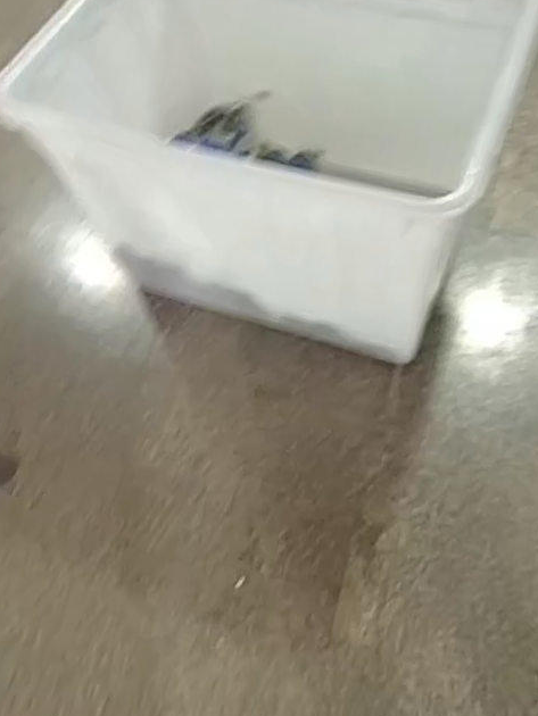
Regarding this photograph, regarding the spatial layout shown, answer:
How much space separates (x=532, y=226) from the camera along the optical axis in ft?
5.904

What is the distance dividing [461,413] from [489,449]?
106mm

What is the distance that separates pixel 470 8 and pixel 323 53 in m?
0.395

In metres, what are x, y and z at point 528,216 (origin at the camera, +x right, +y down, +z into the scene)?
(0.741, -0.404, 1.837)

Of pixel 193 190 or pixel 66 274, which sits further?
pixel 66 274

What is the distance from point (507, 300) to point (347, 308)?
1.606 ft

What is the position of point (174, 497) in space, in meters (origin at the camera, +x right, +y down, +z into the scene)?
(-0.213, 0.315, 1.517)

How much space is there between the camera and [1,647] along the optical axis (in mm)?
1434

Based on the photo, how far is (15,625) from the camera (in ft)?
4.763

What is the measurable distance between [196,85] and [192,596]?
1333mm

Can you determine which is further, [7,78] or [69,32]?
[69,32]

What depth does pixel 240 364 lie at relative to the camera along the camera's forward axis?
166.4 cm

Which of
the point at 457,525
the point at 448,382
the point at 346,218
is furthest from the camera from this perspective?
the point at 448,382

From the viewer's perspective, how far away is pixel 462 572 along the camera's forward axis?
1.365 m

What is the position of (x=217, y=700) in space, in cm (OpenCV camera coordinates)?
(-9.9, 67.0, 132.0)

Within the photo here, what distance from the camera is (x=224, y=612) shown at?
138.7cm

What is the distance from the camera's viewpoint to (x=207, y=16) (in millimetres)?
1670

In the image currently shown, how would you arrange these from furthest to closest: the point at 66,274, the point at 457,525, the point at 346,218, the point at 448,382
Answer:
the point at 66,274
the point at 448,382
the point at 457,525
the point at 346,218

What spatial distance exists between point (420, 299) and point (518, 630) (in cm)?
68.5

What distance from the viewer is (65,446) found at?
1624mm

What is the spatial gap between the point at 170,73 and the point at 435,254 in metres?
1.012

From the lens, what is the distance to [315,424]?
155.6cm

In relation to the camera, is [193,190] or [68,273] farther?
[68,273]
